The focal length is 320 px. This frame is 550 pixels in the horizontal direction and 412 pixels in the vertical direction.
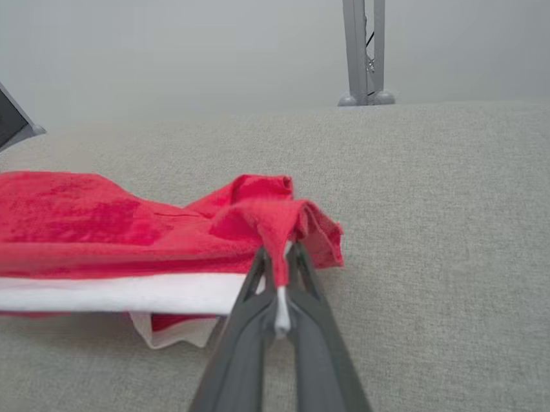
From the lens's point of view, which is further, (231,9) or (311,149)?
(231,9)

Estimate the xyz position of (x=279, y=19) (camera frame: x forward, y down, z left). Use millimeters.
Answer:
(578, -343, -9)

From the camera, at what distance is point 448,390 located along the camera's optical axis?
0.161 metres

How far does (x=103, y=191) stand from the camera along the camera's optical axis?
212mm

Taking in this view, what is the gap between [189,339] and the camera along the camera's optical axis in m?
0.202

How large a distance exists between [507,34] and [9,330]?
0.746m

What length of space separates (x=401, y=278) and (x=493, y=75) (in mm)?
545

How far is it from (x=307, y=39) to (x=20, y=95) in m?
0.854

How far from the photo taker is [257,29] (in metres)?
0.602

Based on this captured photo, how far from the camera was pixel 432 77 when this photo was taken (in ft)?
1.946

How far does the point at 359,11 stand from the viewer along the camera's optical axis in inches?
21.38

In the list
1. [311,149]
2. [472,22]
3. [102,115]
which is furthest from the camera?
[102,115]

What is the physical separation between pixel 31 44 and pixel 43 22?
8.8cm

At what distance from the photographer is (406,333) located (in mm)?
183

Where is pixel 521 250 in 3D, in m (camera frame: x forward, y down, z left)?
(0.204, 0.029, -0.159)

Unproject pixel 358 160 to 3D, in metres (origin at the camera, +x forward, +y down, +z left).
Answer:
(0.303, -0.042, -0.079)

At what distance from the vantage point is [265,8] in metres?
0.571

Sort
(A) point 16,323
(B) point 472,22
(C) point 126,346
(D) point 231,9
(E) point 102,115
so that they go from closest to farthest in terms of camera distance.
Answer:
(C) point 126,346, (A) point 16,323, (B) point 472,22, (D) point 231,9, (E) point 102,115

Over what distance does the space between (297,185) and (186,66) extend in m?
0.545

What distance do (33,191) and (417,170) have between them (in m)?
0.286

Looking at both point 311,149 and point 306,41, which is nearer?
point 311,149

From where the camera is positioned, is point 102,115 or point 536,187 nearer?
point 536,187

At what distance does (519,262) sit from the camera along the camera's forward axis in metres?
0.199
